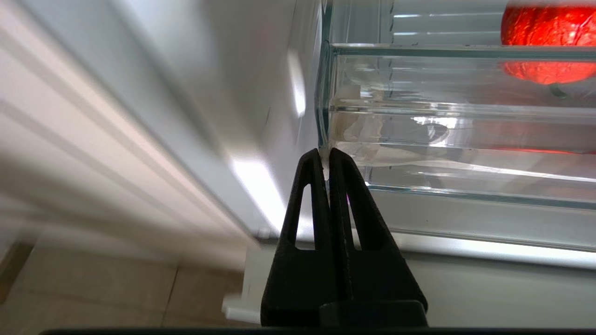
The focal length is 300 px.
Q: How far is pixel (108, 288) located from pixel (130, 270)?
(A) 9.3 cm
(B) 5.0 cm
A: (A) 9.3 cm
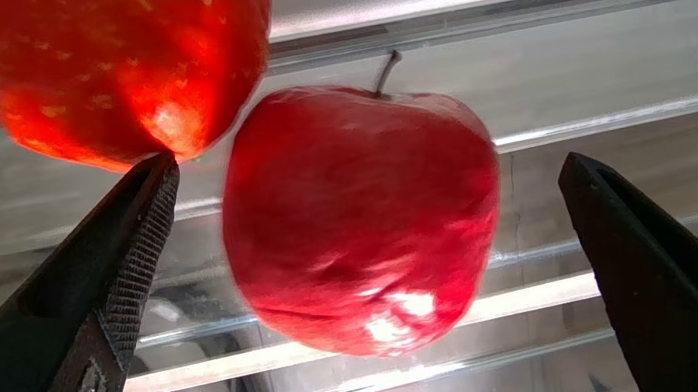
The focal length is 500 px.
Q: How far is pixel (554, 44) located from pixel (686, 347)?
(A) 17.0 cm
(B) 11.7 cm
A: (A) 17.0 cm
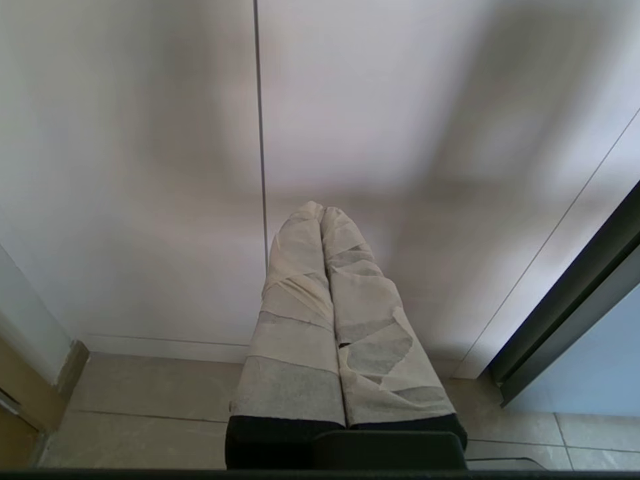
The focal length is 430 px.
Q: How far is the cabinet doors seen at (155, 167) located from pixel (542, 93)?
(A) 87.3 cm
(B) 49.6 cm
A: (B) 49.6 cm
